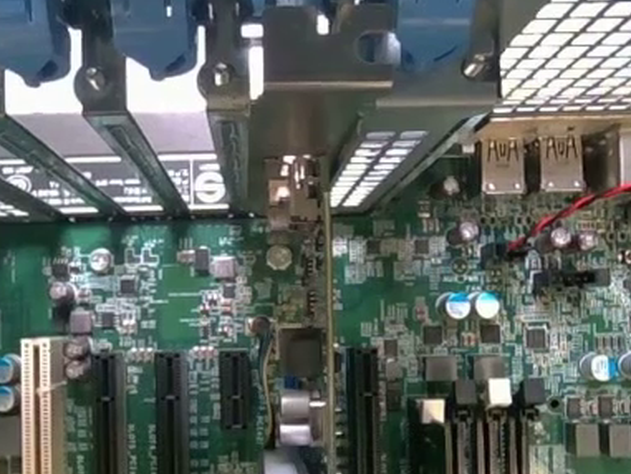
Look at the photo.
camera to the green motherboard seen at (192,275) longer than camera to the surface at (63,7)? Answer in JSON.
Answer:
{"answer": true}
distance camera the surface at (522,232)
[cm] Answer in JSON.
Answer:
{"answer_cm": 22.4}
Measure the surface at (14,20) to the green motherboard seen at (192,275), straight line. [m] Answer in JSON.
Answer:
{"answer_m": 0.129}
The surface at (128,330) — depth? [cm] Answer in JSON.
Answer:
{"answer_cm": 20.7}
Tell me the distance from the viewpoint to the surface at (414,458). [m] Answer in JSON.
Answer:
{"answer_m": 0.209}
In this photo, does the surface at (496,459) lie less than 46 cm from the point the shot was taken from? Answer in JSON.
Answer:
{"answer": true}
